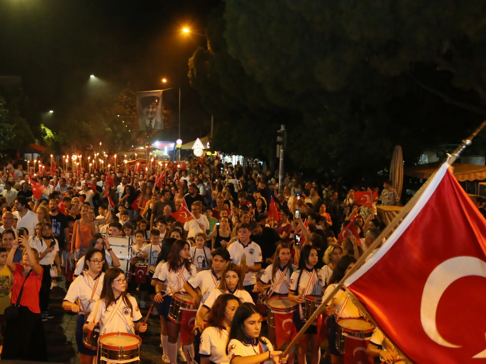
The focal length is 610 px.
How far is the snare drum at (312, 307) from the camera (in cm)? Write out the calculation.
Edge pixels: (308, 295), (308, 319)
Real span ≈ 27.2 cm
Span in pixels = 319 − 295 = 24 px
Distance from the camera = focal length × real span ÷ span in pixels = 610 × 27.2 ÷ 24 = 691.3 cm
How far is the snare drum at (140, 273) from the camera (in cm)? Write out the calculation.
Edge pixels: (139, 262), (139, 283)
Real span ≈ 34.4 cm
Span in pixels = 283 − 262 = 21 px
Distance from the camera = focal length × real span ÷ span in pixels = 610 × 34.4 ÷ 21 = 999.2 cm
